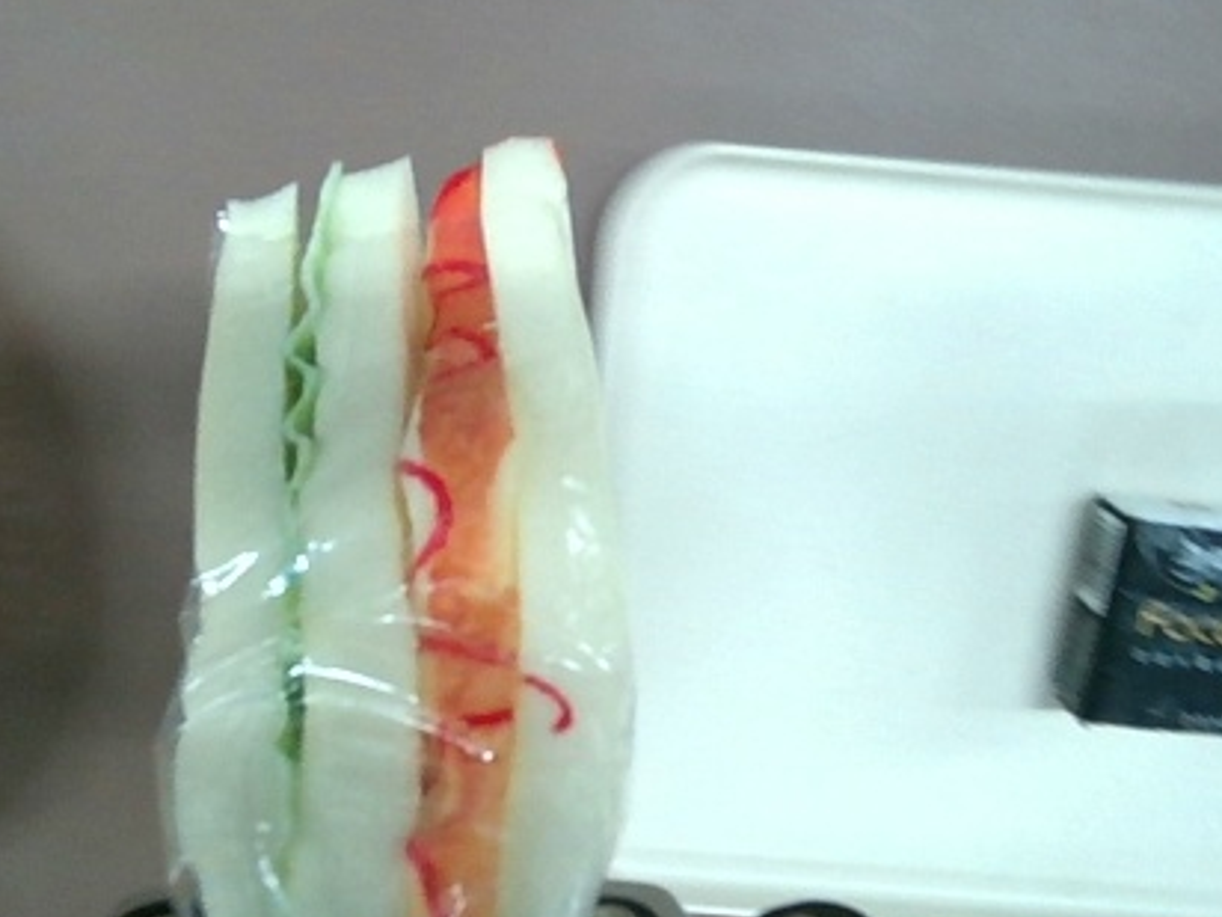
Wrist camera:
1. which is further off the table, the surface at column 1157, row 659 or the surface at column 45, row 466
The surface at column 1157, row 659 is higher.
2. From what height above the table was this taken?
It's 372mm up.
